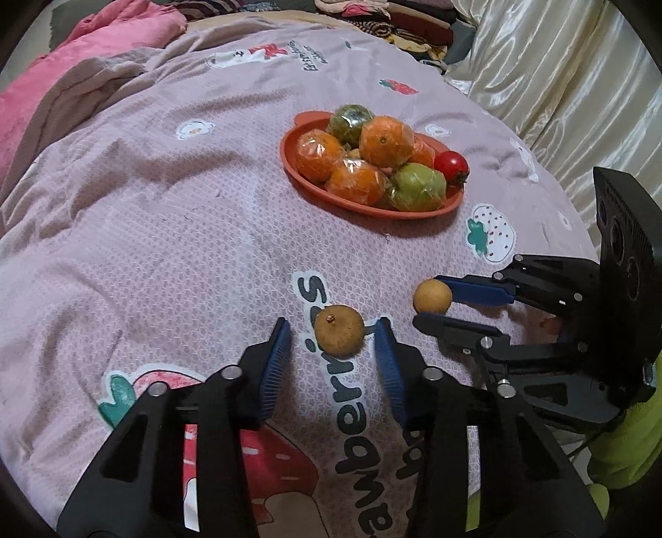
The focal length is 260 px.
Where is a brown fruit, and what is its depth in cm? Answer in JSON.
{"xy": [339, 335], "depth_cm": 12.1}
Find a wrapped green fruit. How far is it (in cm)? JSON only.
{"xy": [418, 186], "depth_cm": 16.1}
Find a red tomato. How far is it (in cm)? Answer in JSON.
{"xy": [452, 166], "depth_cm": 17.6}
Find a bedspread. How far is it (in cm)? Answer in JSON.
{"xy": [166, 248], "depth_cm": 12.6}
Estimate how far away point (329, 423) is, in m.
0.11
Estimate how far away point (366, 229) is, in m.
0.17
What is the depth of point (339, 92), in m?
0.27
